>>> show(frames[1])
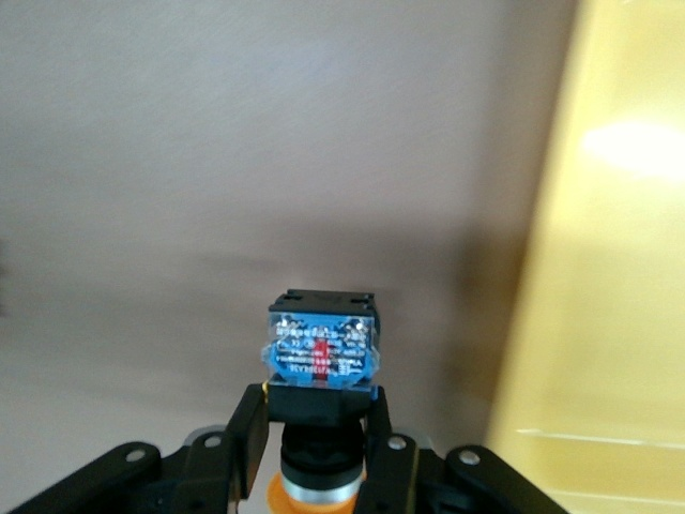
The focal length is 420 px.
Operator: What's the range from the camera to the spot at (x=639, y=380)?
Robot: 21.4 cm.
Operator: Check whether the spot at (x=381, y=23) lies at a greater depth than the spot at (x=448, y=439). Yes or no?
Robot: No.
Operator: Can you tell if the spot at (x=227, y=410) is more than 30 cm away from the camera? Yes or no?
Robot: No.
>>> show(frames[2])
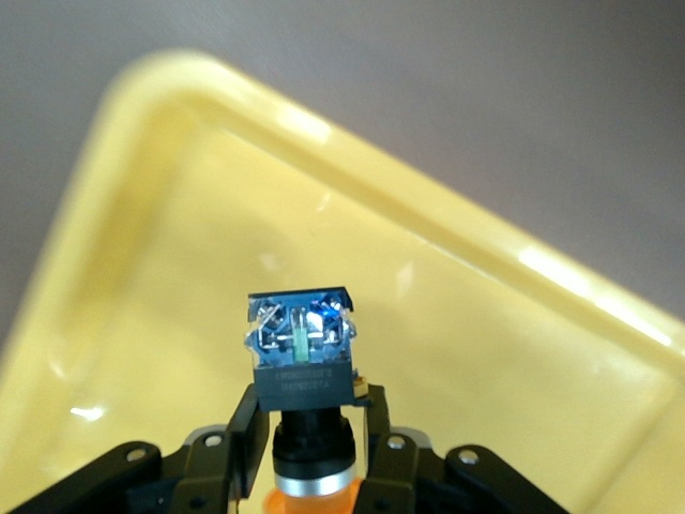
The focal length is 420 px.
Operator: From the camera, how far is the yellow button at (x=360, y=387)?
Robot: 14.3 cm.
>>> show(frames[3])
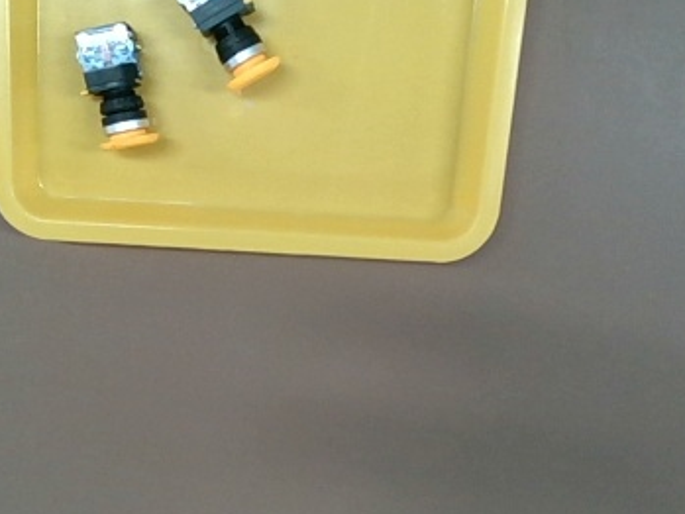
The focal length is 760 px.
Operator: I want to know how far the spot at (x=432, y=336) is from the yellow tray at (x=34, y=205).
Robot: 29.0 cm.
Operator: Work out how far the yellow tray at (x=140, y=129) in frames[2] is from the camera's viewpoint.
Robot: 16.8 cm.
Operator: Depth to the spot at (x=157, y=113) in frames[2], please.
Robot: 16.8 cm.
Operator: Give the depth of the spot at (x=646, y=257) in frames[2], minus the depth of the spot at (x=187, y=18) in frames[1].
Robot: 2.8 cm.
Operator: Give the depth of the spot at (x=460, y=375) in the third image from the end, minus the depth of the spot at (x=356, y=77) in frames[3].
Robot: -30.0 cm.
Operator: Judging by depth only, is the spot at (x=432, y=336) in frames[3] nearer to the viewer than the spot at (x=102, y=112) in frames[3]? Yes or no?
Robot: No.
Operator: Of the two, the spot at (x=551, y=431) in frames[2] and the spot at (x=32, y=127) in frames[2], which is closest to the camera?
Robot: The spot at (x=32, y=127) in frames[2].
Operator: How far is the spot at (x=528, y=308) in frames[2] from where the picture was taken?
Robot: 20.7 cm.
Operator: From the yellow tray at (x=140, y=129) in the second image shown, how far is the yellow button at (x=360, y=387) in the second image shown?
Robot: 13.4 cm.
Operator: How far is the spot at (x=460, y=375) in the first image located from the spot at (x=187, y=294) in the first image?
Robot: 14.3 cm.
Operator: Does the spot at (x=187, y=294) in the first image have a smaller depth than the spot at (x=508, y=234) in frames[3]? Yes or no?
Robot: Yes.
